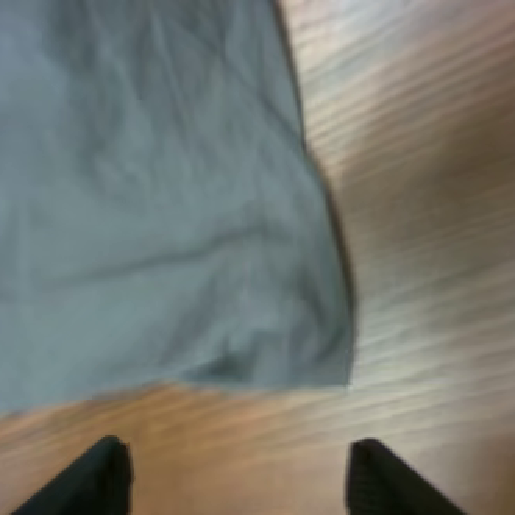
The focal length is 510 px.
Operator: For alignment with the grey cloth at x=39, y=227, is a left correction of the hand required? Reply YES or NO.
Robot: YES
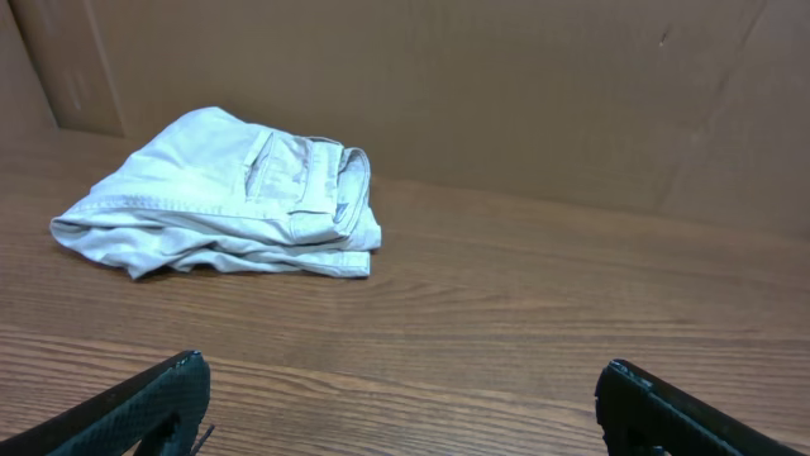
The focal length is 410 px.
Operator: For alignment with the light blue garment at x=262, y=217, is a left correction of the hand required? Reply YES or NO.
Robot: YES
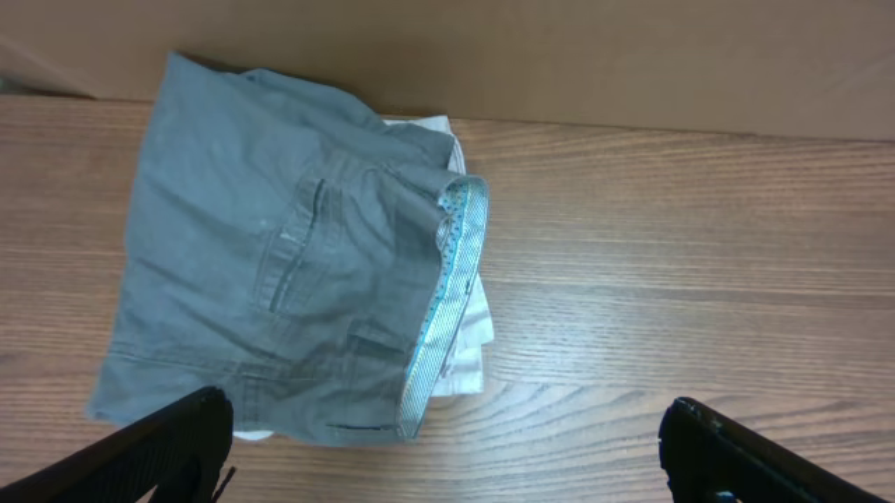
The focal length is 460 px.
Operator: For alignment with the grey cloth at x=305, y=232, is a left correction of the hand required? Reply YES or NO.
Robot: YES
